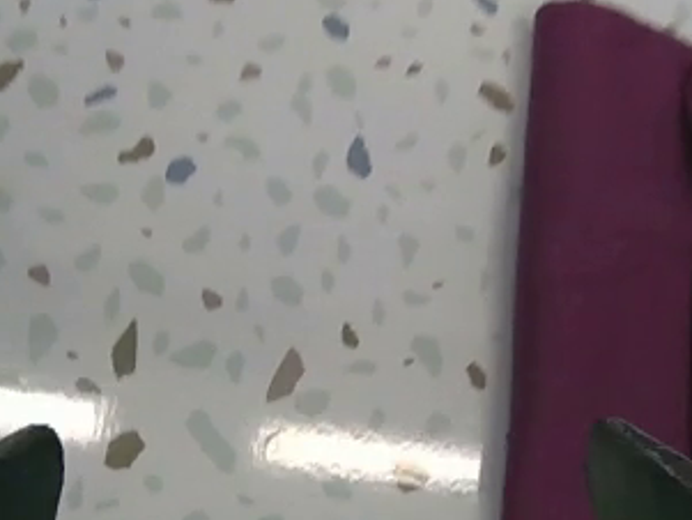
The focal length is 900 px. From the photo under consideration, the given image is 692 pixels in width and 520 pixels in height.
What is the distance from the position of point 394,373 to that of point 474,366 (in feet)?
0.133

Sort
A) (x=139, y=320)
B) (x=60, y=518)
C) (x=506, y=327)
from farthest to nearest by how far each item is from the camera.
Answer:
(x=506, y=327) > (x=139, y=320) > (x=60, y=518)

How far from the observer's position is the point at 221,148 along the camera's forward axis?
446mm

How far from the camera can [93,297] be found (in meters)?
0.415

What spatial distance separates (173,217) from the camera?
1.417ft

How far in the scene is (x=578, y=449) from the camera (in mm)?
422

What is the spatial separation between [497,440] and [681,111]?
20.7 cm

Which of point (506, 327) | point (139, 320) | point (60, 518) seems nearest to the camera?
point (60, 518)

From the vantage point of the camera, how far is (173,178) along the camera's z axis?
43.7cm

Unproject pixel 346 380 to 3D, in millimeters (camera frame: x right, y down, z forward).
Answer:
(0, 57, 424)

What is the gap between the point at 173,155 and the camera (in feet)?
1.445

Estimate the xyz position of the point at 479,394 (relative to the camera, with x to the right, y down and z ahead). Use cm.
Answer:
(6.5, 6.6, 43.3)

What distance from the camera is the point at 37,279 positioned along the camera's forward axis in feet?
1.355

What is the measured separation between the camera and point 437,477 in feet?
1.376

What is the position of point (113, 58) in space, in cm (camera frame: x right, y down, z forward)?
(-11.5, -9.9, 44.9)

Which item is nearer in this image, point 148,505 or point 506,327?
point 148,505

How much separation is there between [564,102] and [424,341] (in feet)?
0.479

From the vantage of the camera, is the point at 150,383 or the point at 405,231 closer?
the point at 150,383

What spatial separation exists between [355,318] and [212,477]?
3.92 inches

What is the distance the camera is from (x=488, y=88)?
1.577 ft

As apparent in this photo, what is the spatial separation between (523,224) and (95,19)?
9.31 inches

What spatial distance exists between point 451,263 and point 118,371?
0.553 ft
